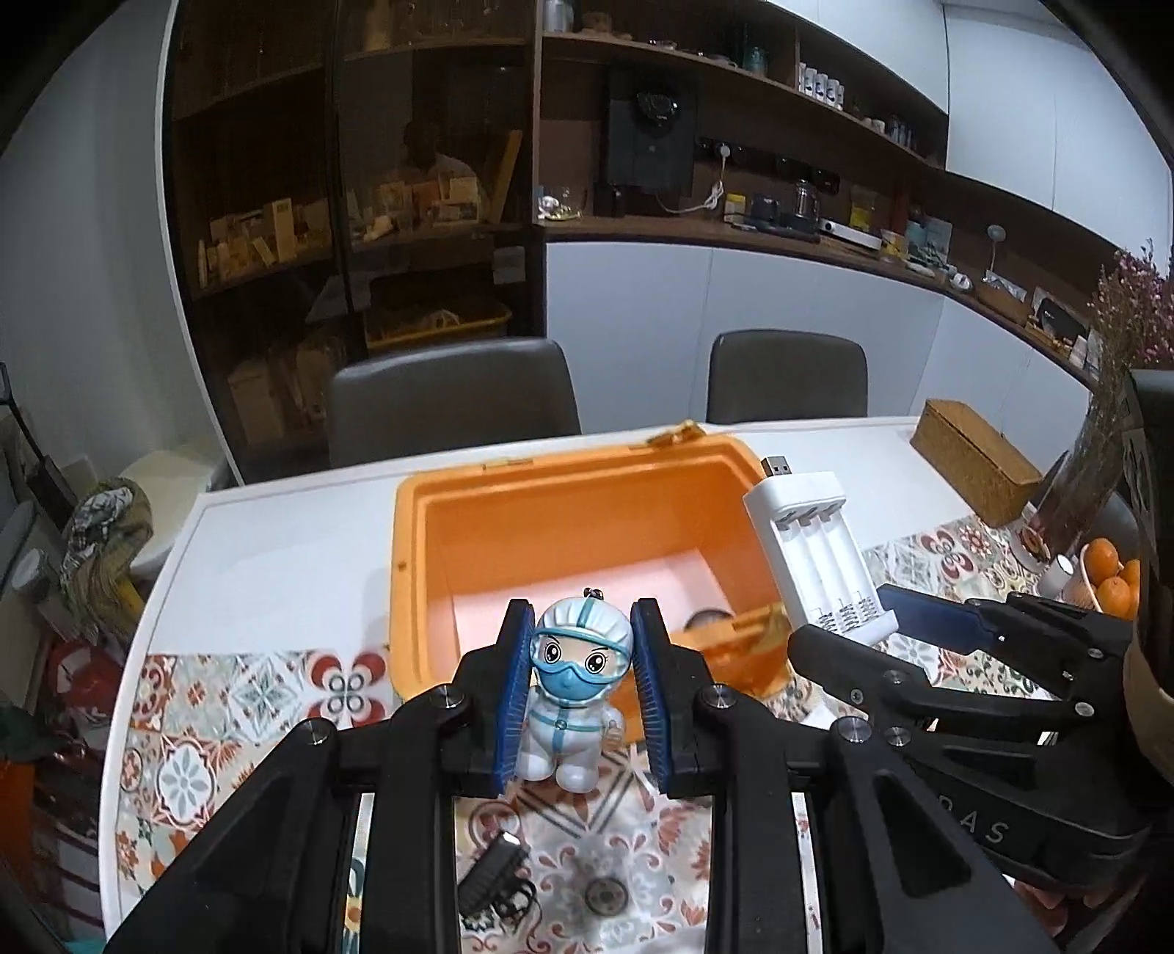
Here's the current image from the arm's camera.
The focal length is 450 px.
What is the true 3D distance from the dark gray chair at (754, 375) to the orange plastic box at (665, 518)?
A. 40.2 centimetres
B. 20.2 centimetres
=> A. 40.2 centimetres
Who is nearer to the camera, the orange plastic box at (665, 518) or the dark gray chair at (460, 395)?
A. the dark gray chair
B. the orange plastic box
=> B. the orange plastic box
